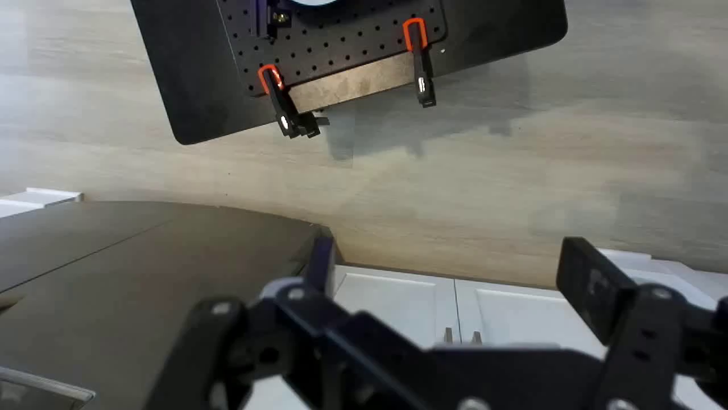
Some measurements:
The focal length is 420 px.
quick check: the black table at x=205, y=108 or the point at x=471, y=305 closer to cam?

The black table at x=205, y=108

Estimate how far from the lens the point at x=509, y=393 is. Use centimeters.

8.3 cm

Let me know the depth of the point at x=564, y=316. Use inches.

42.5 in

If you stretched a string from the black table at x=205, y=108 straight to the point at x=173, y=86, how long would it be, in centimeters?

6.0 cm

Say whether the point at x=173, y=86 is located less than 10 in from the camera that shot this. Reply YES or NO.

NO

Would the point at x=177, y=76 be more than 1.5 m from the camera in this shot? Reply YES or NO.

NO

